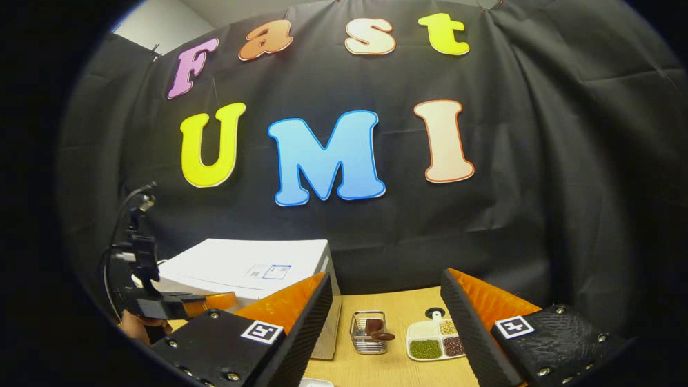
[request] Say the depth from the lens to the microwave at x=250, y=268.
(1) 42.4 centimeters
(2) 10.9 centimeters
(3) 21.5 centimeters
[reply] 1
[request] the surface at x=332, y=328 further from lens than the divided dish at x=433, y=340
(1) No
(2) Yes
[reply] 2
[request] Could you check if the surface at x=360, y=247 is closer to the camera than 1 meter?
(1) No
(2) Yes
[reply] 2
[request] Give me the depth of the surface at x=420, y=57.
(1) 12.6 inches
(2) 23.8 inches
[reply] 2
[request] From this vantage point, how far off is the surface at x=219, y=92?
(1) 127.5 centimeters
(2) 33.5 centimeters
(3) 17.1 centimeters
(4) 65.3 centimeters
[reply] 4
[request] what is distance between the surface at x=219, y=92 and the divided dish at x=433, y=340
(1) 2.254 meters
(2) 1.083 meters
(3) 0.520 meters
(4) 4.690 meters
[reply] 2
